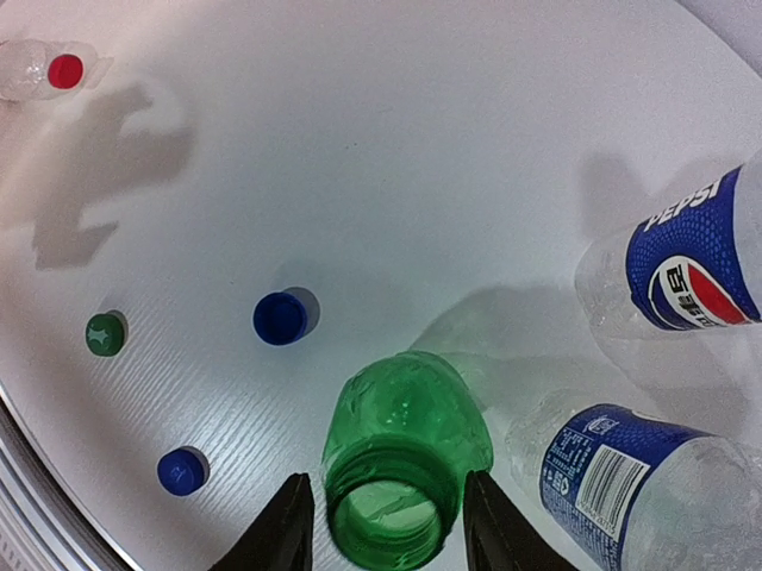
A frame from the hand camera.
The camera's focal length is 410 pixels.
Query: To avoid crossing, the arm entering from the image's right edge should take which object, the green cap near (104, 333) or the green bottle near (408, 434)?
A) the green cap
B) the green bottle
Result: B)
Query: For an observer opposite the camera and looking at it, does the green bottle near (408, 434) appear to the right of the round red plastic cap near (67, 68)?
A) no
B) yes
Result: A)
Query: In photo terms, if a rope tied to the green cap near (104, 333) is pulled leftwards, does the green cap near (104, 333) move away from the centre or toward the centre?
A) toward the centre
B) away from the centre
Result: B)
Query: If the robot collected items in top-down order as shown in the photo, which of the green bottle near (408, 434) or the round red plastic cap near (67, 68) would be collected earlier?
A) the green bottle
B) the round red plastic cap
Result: B)
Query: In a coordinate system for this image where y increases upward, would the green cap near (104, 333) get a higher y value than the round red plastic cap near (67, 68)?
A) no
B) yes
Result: A)
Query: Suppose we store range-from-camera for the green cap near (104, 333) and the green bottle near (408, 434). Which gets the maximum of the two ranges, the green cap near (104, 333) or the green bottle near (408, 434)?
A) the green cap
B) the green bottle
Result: A)
